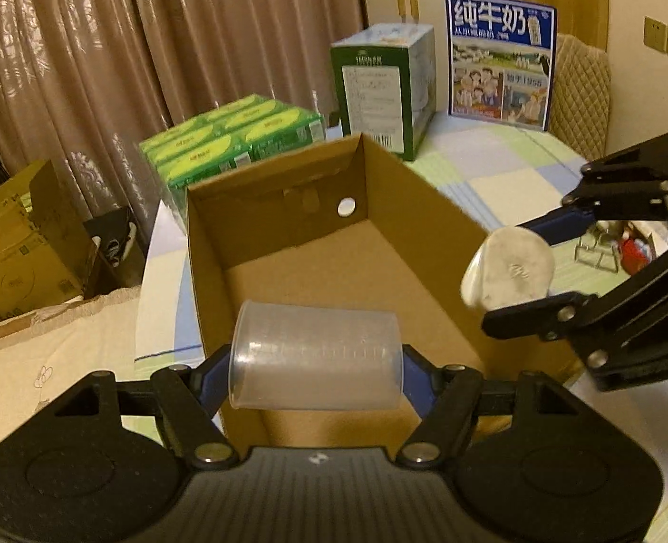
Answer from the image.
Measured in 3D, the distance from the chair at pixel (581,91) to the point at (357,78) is 68.6 cm.
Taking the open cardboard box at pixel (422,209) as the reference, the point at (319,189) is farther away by 8.4 cm.
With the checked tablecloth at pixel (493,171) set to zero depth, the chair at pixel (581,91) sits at 15.3 cm.
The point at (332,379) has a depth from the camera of 13.4 cm.
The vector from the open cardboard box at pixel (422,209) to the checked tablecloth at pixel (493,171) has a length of 29.7 cm.
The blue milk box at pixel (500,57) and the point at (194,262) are 67.8 cm apart.
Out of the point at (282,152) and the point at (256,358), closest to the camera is the point at (256,358).
